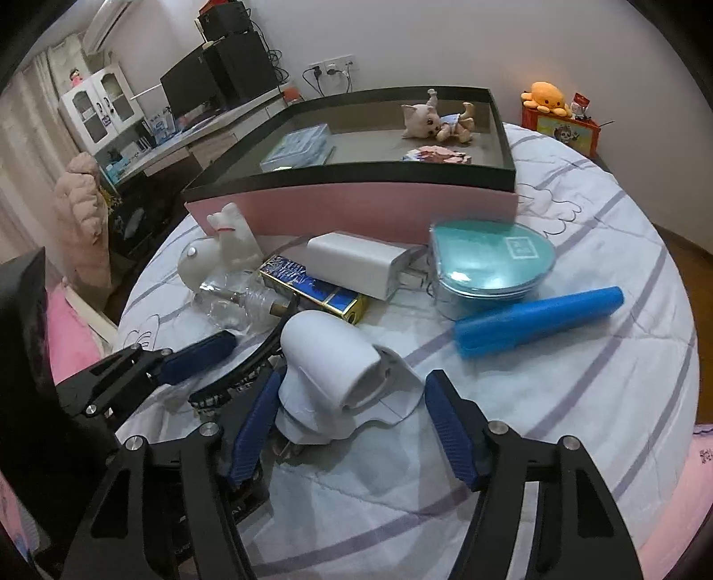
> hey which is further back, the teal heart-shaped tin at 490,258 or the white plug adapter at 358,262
That would be the white plug adapter.
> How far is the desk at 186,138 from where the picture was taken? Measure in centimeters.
The camera is 92 cm from the desk at 186,138.
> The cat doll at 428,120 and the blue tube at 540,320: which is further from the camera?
The cat doll is more distant.
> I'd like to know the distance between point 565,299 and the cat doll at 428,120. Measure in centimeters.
Roughly 24 cm in a straight line.
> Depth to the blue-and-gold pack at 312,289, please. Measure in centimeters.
Maybe 16 cm.
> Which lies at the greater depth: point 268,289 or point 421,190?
The more distant is point 268,289.
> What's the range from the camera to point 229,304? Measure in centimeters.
Roughly 17 cm.
